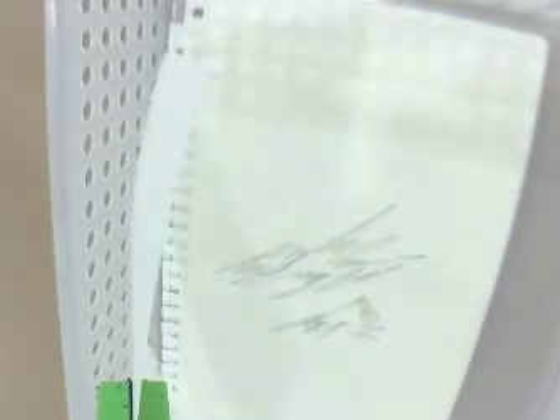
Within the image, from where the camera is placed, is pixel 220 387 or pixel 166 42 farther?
pixel 220 387

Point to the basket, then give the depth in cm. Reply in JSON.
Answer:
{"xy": [98, 117], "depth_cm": 20.2}

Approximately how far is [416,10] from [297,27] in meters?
0.046

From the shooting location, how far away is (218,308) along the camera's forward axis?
0.914 ft

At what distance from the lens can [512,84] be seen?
0.718 ft

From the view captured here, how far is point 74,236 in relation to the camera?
19.8cm

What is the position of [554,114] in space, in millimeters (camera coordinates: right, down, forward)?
(106, -39, 219)

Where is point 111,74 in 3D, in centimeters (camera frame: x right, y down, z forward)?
(-5.8, -4.8, 20.5)

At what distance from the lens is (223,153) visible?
0.253 meters

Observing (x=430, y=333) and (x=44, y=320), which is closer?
(x=430, y=333)

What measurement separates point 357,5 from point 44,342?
241 mm

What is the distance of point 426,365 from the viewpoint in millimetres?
265

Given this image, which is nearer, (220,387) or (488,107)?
(488,107)

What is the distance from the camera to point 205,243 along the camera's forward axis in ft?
0.880

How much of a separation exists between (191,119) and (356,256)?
0.089 m

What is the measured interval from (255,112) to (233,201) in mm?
40

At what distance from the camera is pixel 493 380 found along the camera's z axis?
0.856 feet

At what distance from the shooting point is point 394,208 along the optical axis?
24.5 centimetres
